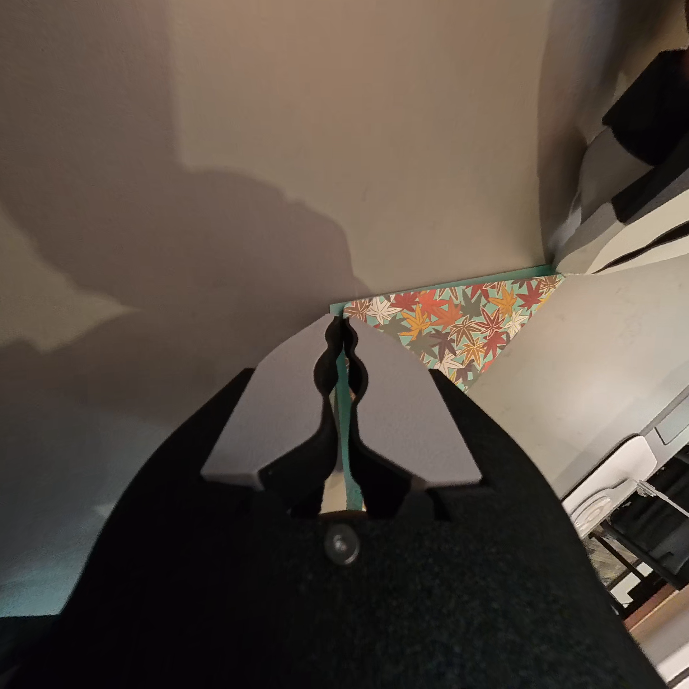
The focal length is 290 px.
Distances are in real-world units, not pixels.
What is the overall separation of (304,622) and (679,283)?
357 mm

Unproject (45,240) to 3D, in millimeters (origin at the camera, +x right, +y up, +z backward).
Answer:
(-99, 34, -96)

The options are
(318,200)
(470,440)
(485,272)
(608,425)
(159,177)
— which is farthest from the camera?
(608,425)

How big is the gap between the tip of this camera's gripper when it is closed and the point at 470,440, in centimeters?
8.5

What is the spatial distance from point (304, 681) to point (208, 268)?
119 millimetres

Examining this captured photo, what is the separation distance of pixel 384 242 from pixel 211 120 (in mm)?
80

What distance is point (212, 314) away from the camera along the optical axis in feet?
0.408

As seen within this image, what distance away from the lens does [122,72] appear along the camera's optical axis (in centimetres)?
8.6

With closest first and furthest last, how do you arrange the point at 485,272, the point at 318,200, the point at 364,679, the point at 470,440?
the point at 364,679
the point at 470,440
the point at 318,200
the point at 485,272

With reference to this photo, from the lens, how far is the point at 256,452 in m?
0.068

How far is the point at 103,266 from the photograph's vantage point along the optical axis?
0.343ft

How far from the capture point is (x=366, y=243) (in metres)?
0.134

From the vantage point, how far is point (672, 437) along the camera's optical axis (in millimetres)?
401

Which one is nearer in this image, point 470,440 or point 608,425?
point 470,440

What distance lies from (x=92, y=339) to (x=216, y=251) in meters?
0.059

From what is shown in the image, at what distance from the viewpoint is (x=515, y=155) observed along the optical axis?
0.461ft

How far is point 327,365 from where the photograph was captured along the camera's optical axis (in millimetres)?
98

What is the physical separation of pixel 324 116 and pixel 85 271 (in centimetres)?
10.4

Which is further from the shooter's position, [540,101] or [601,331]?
[601,331]

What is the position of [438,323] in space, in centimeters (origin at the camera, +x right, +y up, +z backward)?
(5.3, 1.2, -16.3)

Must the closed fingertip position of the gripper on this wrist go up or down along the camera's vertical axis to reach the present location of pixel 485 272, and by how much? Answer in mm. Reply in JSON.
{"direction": "up", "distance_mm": 31}

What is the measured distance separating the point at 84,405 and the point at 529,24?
242 mm

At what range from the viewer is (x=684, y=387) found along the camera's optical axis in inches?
13.31

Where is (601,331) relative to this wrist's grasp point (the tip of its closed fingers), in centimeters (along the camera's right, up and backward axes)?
(20.5, 0.0, -8.8)

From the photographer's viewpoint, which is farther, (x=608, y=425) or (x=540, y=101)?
(x=608, y=425)

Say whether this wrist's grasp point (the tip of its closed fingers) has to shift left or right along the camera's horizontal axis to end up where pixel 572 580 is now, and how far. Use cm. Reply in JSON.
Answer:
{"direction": "right", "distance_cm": 3.9}

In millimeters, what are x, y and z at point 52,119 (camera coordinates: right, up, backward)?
(-86, 66, -85)
